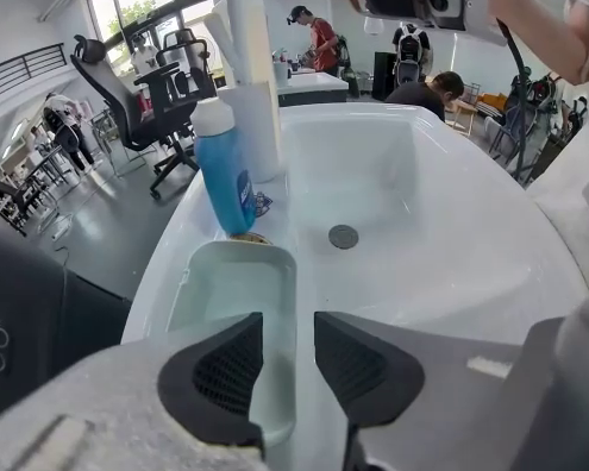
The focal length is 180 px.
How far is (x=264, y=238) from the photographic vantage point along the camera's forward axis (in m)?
0.164

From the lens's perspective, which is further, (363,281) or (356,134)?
(356,134)

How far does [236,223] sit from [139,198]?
153.9 centimetres

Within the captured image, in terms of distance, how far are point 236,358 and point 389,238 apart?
336 mm

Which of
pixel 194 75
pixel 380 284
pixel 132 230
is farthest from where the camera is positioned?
pixel 194 75

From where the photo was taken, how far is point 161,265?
0.114 meters

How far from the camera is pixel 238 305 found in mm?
121

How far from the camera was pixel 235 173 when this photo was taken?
0.121m

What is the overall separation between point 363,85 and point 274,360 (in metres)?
4.330

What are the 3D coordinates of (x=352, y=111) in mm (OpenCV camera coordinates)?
(135, -279, 344)

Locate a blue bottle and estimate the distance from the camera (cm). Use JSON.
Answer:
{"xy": [225, 182], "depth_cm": 12.0}

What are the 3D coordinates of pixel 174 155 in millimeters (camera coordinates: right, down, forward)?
(-873, -581, 1074)

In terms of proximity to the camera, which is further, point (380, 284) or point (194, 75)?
point (194, 75)

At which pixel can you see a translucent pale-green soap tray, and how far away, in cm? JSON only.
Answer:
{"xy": [236, 284], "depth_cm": 12.7}

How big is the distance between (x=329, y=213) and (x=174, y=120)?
1.066 m

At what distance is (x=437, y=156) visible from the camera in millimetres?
275

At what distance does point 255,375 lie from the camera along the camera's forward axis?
0.288ft

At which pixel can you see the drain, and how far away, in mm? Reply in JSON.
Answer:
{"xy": [342, 237], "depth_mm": 339}

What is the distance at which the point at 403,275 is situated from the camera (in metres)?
0.286

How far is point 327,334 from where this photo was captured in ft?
0.278
